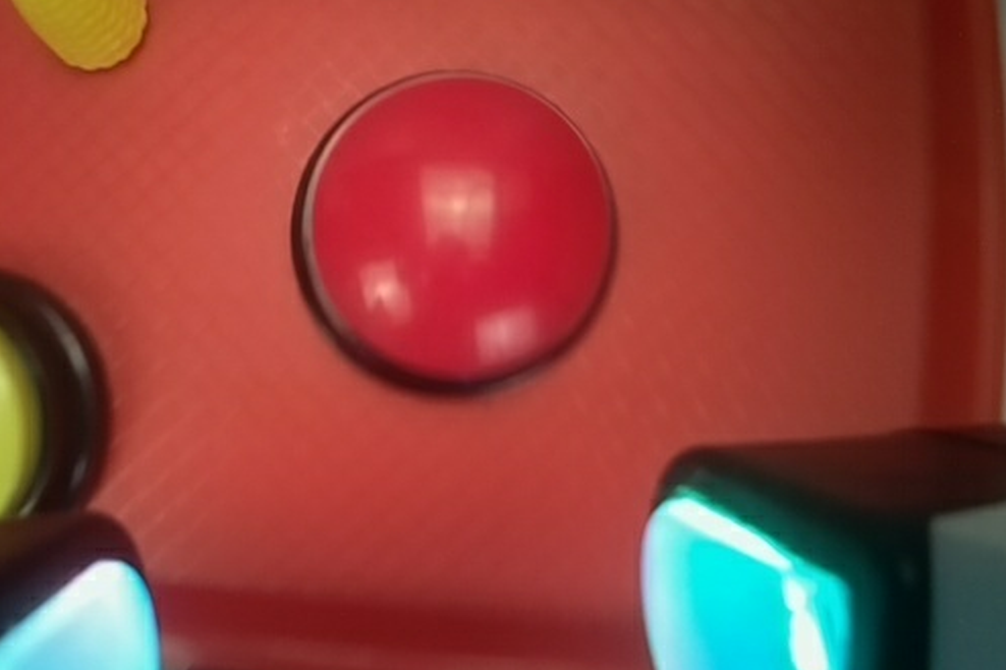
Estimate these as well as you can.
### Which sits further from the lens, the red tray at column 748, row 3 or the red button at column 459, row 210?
red tray

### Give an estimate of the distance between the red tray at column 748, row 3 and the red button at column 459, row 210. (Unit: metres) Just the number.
0.121

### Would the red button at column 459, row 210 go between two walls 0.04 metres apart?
no

